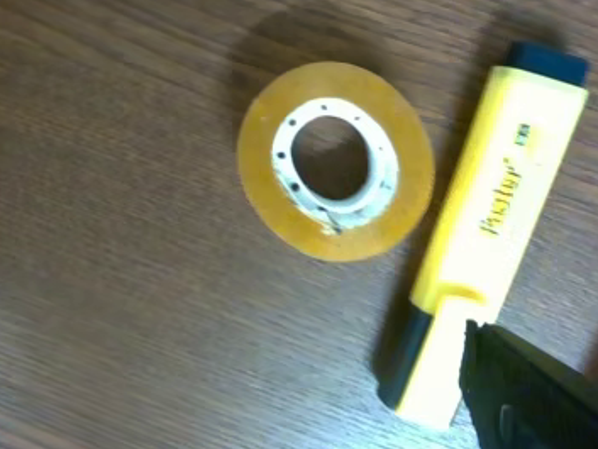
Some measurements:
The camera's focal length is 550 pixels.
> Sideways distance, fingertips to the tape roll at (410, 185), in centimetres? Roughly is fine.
5 cm right, approximately.
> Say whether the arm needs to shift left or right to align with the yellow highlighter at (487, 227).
Right.
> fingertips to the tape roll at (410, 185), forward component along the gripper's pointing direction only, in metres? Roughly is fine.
About 0.07 m, forward only.
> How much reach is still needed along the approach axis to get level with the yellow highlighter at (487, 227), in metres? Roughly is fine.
Estimated 0.06 m.
